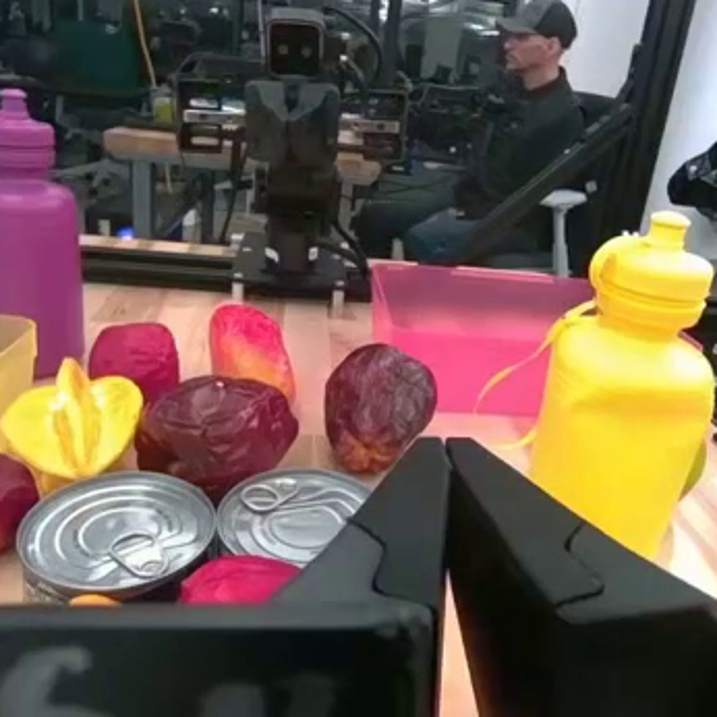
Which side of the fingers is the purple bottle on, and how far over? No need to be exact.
The TCP must translate sideways to align with the purple bottle, by 260 millimeters left.
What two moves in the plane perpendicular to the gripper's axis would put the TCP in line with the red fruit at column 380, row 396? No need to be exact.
To center the red fruit at column 380, row 396 on the tool axis, the gripper moves 18 millimeters left and 112 millimeters down.
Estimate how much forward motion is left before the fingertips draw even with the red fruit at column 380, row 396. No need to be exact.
The fingertips would come level with the red fruit at column 380, row 396 after a forward move of 281 millimeters.
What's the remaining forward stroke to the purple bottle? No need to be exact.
Along where the gripper points, the separation between its tips and the purple bottle is 355 millimeters.
